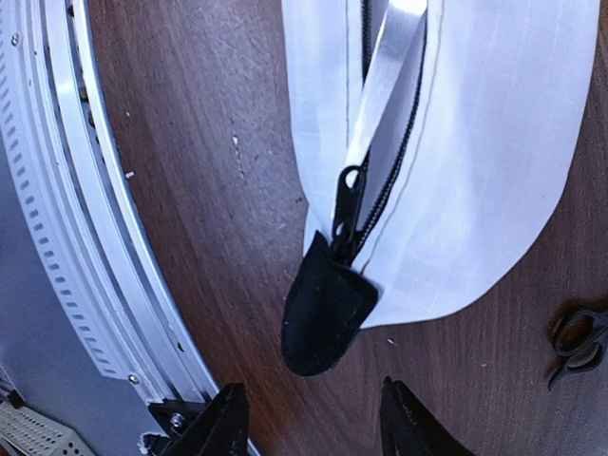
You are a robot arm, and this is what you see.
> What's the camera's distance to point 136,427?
25.0 cm
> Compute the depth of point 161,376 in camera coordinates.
20.8 cm
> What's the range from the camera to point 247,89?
13.1 cm
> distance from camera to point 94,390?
24.5 cm
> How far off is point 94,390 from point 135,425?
5.4 cm
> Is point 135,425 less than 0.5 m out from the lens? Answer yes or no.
yes
